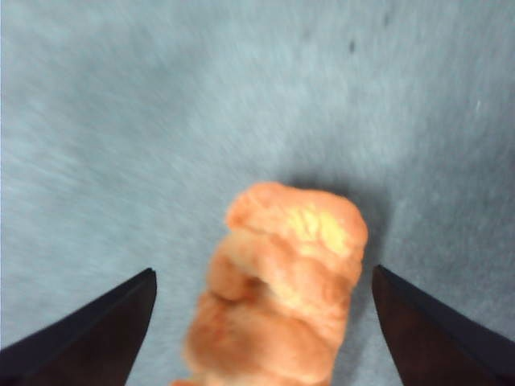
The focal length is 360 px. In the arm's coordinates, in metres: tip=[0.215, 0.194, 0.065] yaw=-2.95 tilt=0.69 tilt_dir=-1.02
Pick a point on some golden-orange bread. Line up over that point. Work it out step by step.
Golden-orange bread: pixel (269, 323)
Going straight down, the gripper lands at: (267, 279)
Gap right in the picture ≈ 0.000 m
Gap up in the picture ≈ -0.014 m
Picture right, in the arm's axes = (cos(yaw), sin(yaw)) = (cos(-2.95), sin(-2.95)) = (-0.982, -0.190)
Picture up, in the arm's axes = (-sin(yaw), cos(yaw)) = (0.190, -0.982)
Move = gap right × picture right + gap up × picture up = 0.000 × (-0.982, -0.190) + (-0.014) × (0.190, -0.982) = (-0.003, 0.014) m
New position = tip + move = (0.215, 0.194) + (-0.003, 0.014) = (0.212, 0.208) m
Distance to move = √((-0.003)² + 0.014²) = 0.014 m
Lined up already (within 0.02 m)? 0.014 < 0.02, so yes
